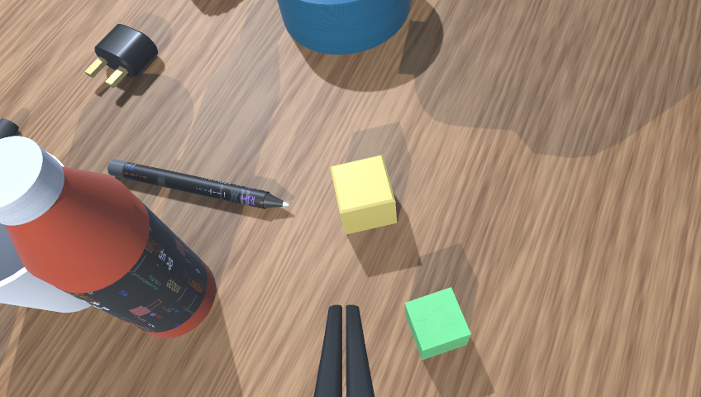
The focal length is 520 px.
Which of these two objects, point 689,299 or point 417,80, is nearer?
point 689,299

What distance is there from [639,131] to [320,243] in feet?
0.708

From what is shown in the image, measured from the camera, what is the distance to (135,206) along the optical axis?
0.748 feet

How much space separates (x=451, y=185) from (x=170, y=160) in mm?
193

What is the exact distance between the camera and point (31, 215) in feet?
0.612

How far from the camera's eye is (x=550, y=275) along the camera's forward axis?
0.974 ft

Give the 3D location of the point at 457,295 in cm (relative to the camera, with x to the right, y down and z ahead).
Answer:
(6.1, 5.5, 29.7)

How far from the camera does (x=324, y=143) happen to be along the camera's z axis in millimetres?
355

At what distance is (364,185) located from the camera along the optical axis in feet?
0.984

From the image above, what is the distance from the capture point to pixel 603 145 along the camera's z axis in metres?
0.331

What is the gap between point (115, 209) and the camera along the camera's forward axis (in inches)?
8.49

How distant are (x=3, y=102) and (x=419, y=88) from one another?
0.321m

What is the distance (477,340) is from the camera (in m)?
0.285

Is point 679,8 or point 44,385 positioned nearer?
point 44,385

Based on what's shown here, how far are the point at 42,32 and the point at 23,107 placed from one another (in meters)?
0.078

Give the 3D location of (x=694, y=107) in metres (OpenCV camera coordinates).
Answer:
(0.222, -0.058, 0.336)

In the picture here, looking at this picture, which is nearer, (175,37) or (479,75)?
(479,75)
